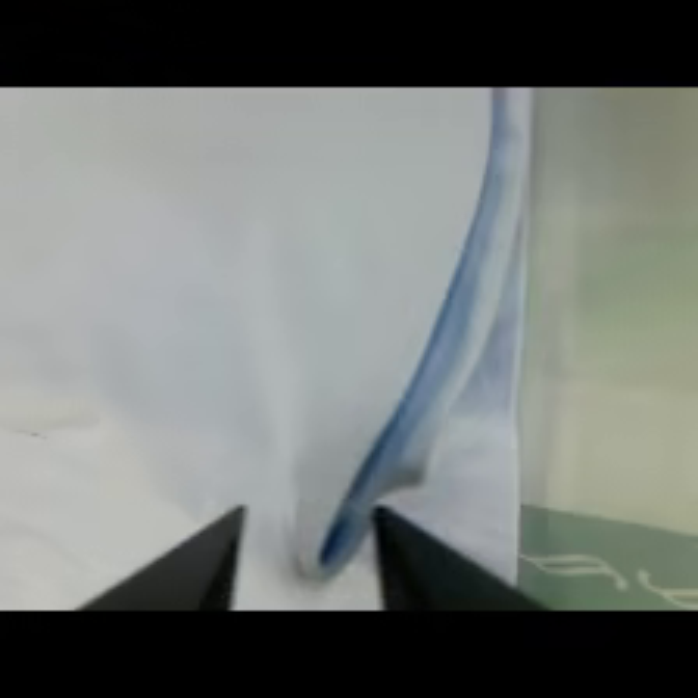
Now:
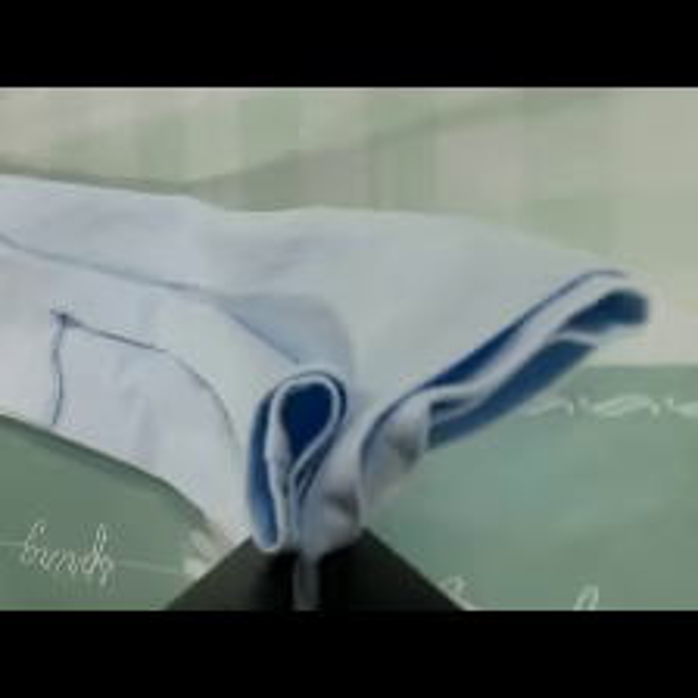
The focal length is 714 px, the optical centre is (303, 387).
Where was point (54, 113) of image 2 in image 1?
out of view
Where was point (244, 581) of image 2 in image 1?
on the gripper
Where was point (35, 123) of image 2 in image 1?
out of view
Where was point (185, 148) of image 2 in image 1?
out of view
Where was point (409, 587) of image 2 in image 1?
on the gripper
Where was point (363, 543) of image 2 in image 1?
on the gripper
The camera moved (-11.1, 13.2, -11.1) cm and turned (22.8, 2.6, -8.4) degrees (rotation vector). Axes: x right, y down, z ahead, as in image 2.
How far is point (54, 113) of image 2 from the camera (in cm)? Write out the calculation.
In image 1: out of view, so can't triangulate
Depth by eye ≈ 46.2 cm
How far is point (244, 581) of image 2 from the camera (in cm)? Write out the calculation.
In image 1: it moves with the camera, so can't triangulate
Depth by eye ≈ 14.3 cm
